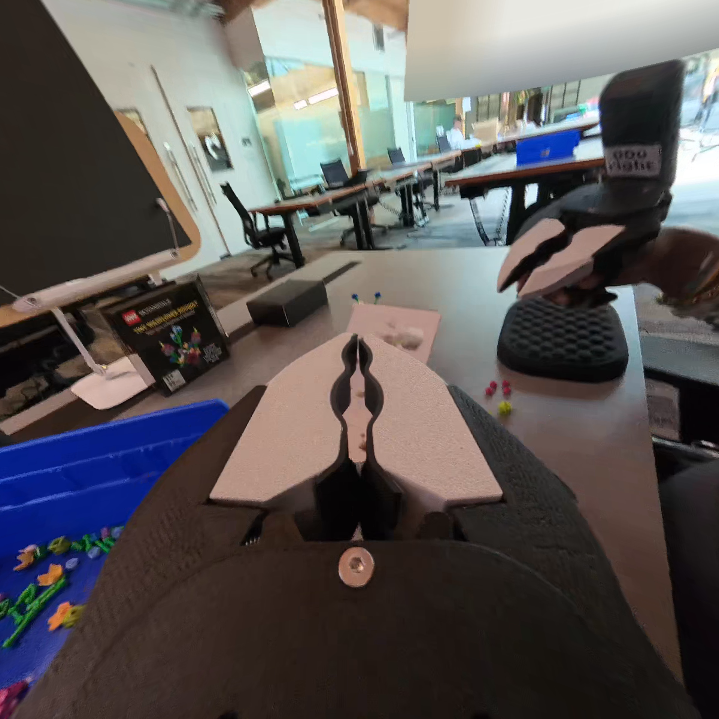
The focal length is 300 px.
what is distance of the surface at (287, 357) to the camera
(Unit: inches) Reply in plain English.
Roughly 18.4 inches from the viewpoint.
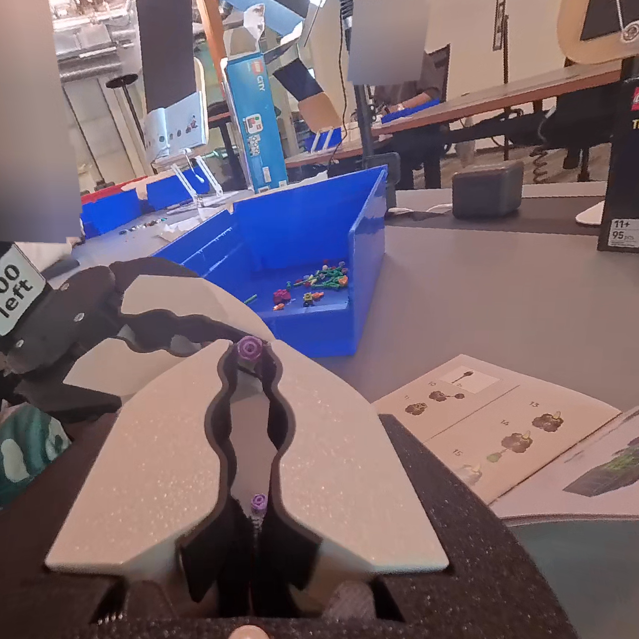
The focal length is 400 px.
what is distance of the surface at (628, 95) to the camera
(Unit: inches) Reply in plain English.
Roughly 15.0 inches from the viewpoint.
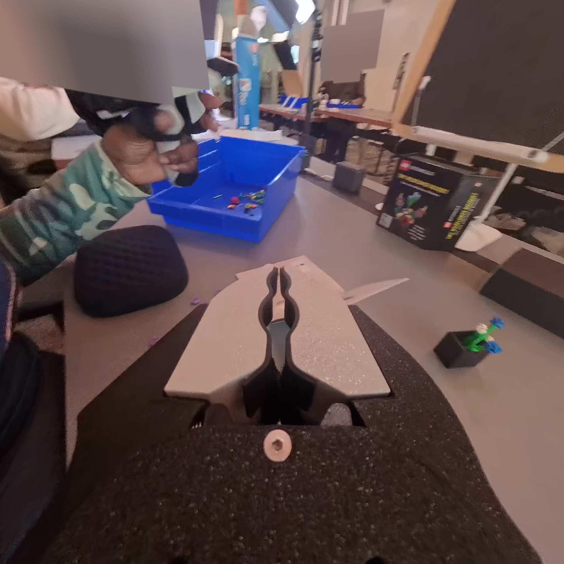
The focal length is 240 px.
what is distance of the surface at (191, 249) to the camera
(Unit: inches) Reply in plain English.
Roughly 15.0 inches from the viewpoint.
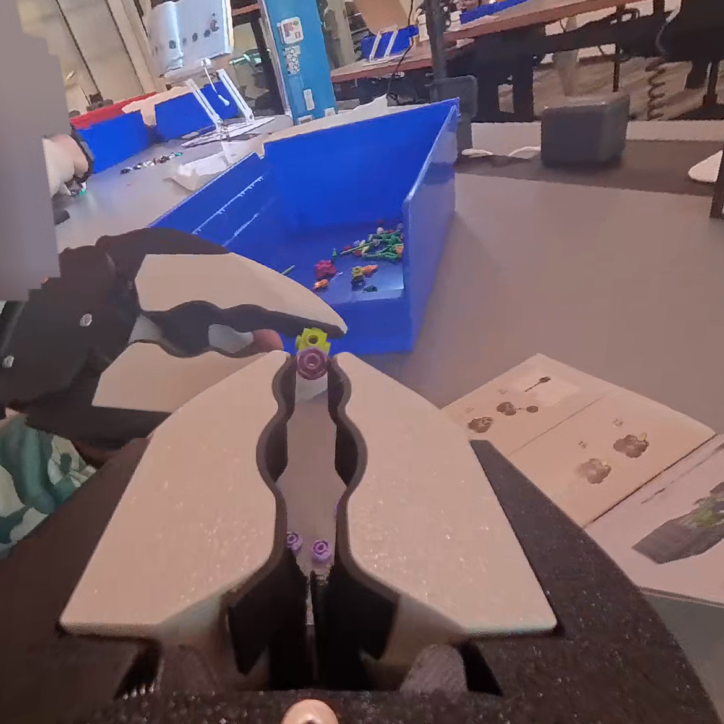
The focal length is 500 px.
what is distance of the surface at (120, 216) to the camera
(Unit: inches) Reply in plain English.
Roughly 30.4 inches from the viewpoint.
